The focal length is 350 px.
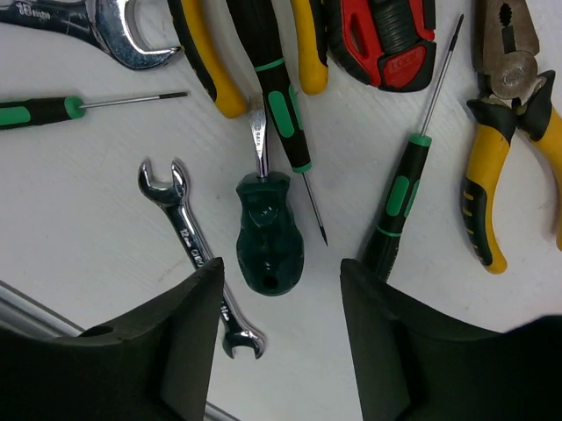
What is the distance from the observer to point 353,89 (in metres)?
0.154

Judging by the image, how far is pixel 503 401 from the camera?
4.5 cm

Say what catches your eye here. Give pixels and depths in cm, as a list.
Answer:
- stubby dark green screwdriver (270,231): 15.8 cm
- red-black handle (386,39): 13.0 cm
- green-black screwdriver (399,194): 16.7 cm
- small wrench (198,254): 19.7 cm

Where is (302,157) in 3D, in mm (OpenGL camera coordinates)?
(8, 26, -161)

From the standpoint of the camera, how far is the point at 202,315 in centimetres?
11.1

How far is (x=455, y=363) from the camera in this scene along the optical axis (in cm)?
5.1

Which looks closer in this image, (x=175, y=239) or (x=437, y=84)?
(x=437, y=84)

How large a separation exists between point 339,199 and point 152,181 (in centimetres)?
9.7

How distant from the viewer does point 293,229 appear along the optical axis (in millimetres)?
166

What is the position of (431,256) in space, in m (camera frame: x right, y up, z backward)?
(0.084, -0.025, -0.199)

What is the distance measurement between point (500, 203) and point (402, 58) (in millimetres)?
99

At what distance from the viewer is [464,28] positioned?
14.1cm

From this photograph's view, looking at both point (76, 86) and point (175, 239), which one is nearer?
point (76, 86)

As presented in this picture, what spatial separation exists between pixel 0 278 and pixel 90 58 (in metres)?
0.154

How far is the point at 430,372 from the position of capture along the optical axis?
0.193 ft

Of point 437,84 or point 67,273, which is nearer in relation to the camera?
point 437,84

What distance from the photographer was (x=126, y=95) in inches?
6.14

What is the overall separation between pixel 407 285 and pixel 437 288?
0.019 metres
